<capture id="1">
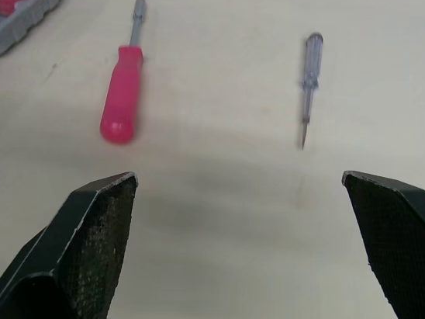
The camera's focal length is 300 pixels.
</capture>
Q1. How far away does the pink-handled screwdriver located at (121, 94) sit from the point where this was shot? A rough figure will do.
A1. About 0.20 m.

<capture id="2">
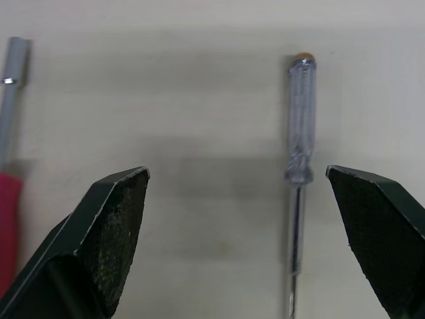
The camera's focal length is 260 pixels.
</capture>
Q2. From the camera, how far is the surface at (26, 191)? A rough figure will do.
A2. About 0.13 m.

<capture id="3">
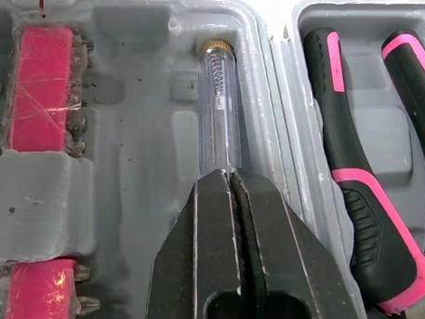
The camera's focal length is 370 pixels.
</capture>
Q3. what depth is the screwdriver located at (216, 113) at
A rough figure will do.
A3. About 0.12 m.

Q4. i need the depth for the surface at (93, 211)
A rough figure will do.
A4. About 0.11 m.

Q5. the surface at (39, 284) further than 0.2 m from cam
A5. No.

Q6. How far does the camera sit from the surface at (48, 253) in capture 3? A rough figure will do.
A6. About 0.10 m.

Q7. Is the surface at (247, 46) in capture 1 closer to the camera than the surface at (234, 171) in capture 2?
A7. No.

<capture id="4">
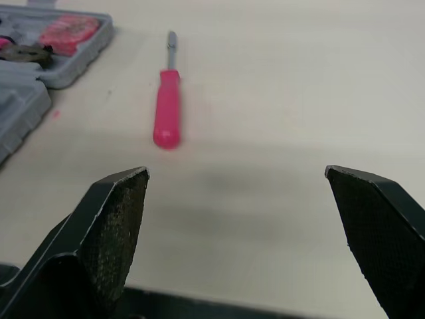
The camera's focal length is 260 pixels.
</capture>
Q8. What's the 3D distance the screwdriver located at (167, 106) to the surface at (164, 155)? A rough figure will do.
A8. About 0.04 m.

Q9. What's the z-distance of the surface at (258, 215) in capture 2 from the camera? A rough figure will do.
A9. About 0.12 m.

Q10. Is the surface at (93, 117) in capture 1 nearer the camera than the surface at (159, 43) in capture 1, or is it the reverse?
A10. The surface at (93, 117) in capture 1.

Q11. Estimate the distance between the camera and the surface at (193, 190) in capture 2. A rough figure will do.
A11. About 0.13 m.

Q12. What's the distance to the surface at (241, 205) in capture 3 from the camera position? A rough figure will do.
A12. About 0.08 m.

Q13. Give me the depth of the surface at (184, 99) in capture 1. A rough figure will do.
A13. About 0.23 m.

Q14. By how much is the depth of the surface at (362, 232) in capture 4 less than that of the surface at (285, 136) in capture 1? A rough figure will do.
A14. 0.14 m.

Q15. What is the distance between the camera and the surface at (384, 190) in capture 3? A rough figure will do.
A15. About 0.13 m.

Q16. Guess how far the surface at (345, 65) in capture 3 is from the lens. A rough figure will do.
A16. About 0.14 m.

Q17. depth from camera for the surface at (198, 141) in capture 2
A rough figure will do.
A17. About 0.14 m.

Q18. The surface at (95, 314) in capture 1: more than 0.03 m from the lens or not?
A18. Yes.

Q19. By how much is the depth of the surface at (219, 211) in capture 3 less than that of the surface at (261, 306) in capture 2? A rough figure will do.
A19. 0.04 m.

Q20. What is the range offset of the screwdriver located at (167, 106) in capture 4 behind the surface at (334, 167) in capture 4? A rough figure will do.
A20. About 0.12 m.

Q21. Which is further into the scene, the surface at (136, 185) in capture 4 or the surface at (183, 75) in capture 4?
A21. The surface at (183, 75) in capture 4.

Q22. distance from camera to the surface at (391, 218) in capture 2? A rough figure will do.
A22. About 0.07 m.

